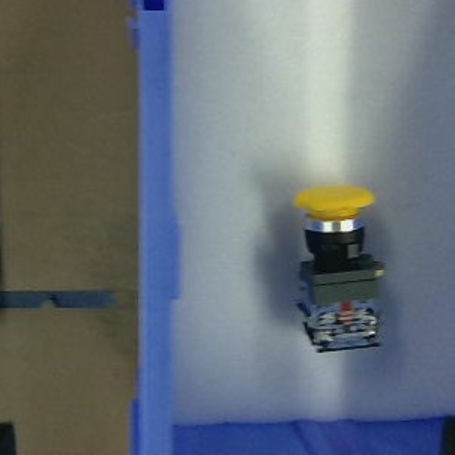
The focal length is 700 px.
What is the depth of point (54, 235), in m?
0.388
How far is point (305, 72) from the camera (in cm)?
36.5
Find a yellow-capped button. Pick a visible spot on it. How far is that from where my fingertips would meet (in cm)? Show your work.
Where the fingertips would meet: at (224, 436), depth ≈ 16.0 cm
Yellow-capped button: at (338, 200), depth ≈ 34.9 cm
Ahead = object depth - fingertip depth = 34.9 - 16.0 = 18.9 cm
Right of the fingertips ≈ 7.1 cm
Down from the fingertips ≈ -5.0 cm
Distance = √(ahead² + right² + down²) = √(18.9² + 7.1² + (-5.0)²) = 20.8 cm
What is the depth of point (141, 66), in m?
0.244
